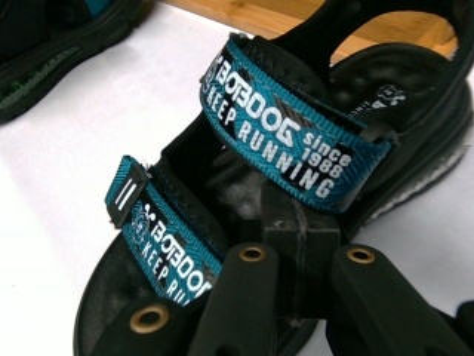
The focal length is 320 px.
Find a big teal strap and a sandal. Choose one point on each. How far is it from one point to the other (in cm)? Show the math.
Big teal strap: pixel (310, 156), depth ≈ 7.7 cm
Sandal: pixel (336, 155), depth ≈ 7.5 cm
Difference in the image plane ≈ 0.6 cm
Depth difference = 7.7 − 7.5 = 0.2 cm
Total distance = √(difference in the image plane² + depth difference²) = √(0.6² + 0.2²) = 0.6 cm
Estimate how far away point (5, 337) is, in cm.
15.1
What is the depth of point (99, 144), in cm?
21.4
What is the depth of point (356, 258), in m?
0.07
